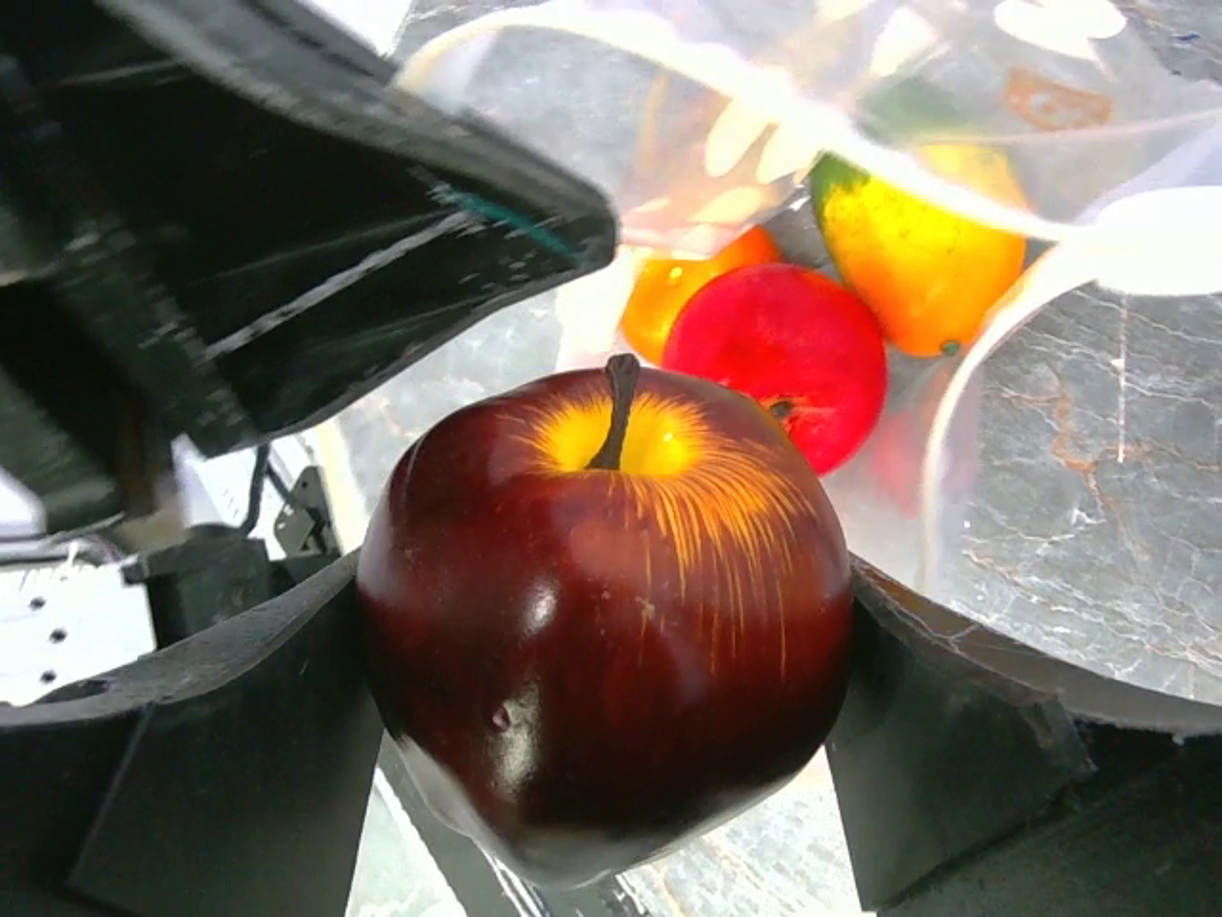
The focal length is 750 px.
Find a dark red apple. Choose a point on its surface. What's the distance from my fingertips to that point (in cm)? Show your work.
Where the fingertips would meet: pixel (601, 545), depth ~ 14.9 cm
Dark red apple: pixel (611, 612), depth ~ 8.6 cm
Ahead = object depth - fingertip depth = 8.6 - 14.9 = -6.3 cm
Right of the fingertips ~ 0.2 cm
Down from the fingertips ~ 0.1 cm
Total distance = sqrt(ahead**2 + right**2 + down**2) = sqrt((-6.3)**2 + 0.2**2 + 0.1**2) = 6.3 cm
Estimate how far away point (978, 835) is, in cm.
7.8
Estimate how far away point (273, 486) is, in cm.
56.0
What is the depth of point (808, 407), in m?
0.240
